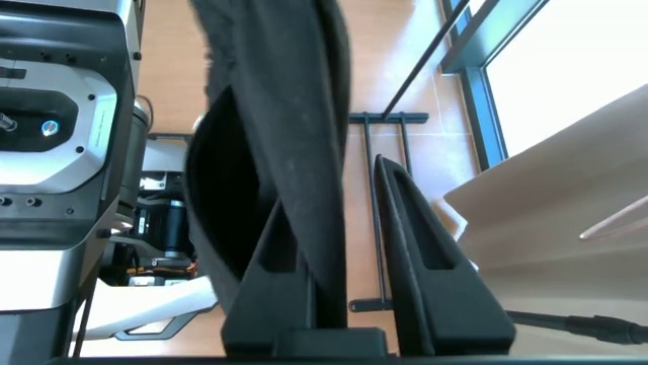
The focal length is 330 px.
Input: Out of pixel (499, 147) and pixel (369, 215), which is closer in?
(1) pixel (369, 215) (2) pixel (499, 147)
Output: 1
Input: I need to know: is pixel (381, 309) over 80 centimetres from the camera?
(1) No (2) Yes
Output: 2
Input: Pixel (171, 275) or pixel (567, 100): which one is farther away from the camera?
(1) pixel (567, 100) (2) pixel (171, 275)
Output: 1
